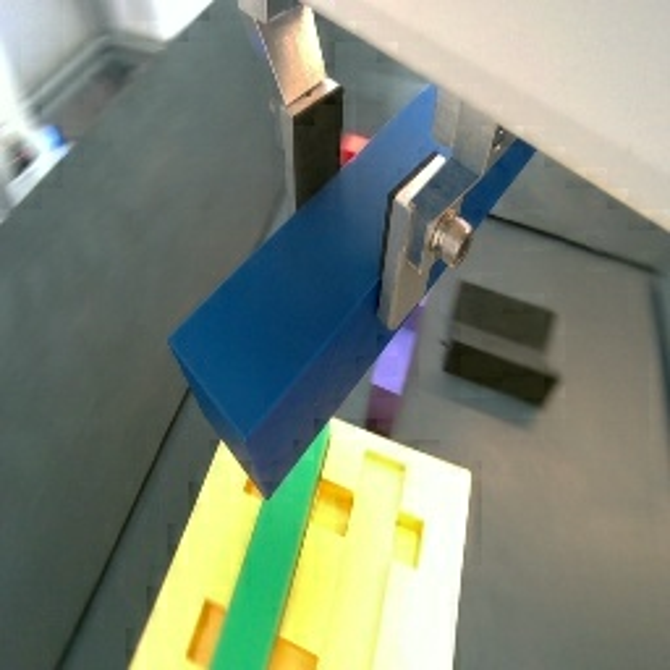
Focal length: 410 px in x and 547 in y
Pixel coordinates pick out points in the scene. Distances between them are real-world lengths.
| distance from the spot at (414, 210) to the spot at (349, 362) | 50 millimeters. |
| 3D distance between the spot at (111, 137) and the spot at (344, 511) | 379 millimeters. |
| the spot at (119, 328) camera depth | 415 millimeters. |
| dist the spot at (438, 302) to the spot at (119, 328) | 381 millimeters. |
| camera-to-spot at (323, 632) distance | 316 millimeters. |
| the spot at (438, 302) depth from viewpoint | 540 millimeters. |
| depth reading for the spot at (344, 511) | 383 millimeters. |
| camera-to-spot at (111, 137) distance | 434 millimeters. |
